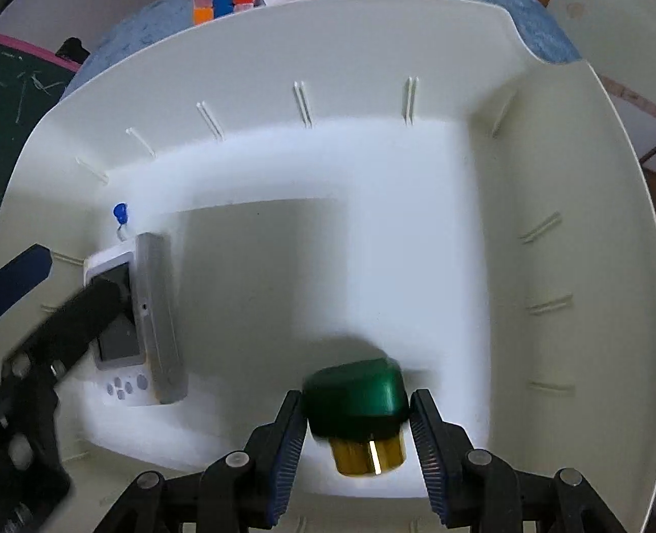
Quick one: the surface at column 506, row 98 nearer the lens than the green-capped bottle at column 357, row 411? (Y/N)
N
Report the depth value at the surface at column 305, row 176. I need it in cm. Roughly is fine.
16 cm
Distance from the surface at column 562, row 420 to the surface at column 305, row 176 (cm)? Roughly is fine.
17 cm
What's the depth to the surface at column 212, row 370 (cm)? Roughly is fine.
14 cm
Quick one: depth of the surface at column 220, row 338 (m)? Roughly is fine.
0.15 m
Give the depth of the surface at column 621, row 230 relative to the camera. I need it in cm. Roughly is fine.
7 cm
